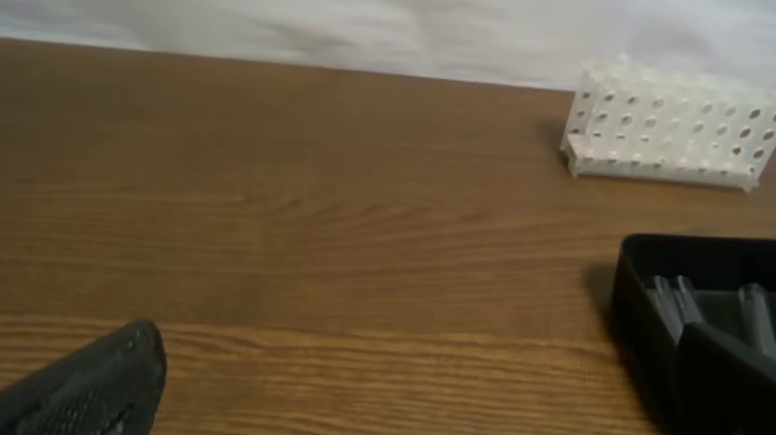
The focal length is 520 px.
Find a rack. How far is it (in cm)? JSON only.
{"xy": [671, 126], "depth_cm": 46.4}
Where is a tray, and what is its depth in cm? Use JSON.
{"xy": [750, 252], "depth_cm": 34.7}
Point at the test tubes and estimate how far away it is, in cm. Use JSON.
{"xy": [757, 321], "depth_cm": 33.8}
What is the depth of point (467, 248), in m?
0.372
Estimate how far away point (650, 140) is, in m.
0.471
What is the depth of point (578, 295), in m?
0.346
